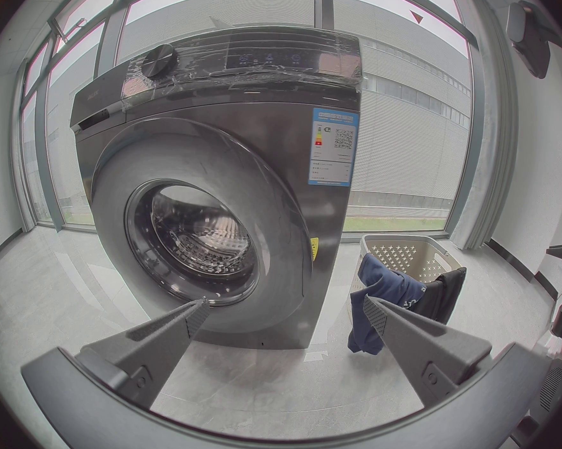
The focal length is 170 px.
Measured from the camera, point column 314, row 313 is 15.9 in away.
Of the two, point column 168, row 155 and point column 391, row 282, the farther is point column 391, row 282.
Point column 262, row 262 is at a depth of 11.1 in.
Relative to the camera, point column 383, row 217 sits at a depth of 46.8 in.
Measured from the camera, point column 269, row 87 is 6.9 in away.
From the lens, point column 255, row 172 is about 7.6 in away.
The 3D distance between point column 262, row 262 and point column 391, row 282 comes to 13.7 in.
